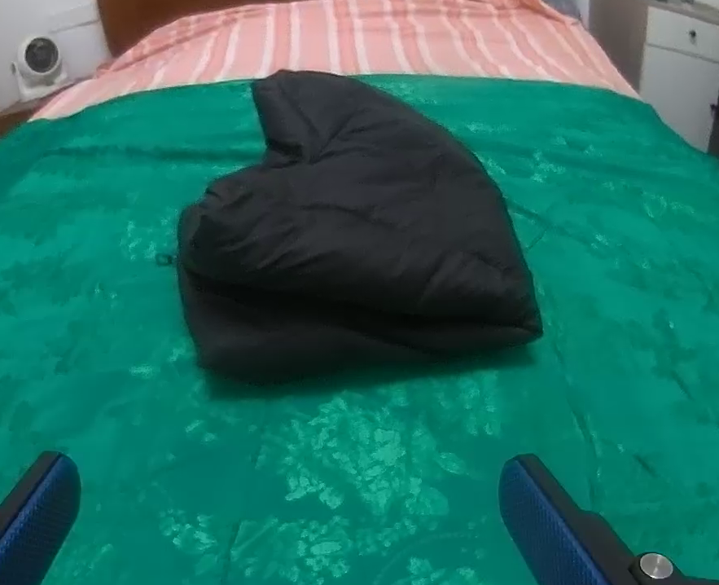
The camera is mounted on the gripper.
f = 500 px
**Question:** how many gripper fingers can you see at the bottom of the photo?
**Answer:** there are two gripper fingers in view.

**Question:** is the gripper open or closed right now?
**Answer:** the gripper is open, with its fingers spread wide apart.

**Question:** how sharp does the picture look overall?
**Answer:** a bit soft and grainy

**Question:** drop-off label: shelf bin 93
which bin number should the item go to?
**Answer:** it should go to shelf bin 93.

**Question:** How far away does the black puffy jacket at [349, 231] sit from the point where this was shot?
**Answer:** approximately 36 cm

